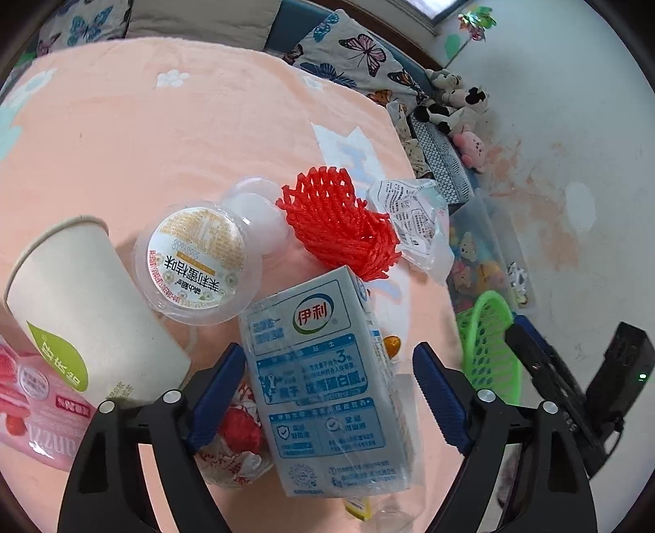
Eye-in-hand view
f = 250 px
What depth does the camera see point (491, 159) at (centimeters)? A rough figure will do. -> 90 centimeters
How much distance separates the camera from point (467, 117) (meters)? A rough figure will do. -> 0.86 meters
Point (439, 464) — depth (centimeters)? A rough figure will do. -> 19 centimeters
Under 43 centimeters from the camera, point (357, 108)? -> yes
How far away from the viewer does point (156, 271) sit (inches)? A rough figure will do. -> 4 inches
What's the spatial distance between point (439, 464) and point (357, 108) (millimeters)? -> 484 millimeters
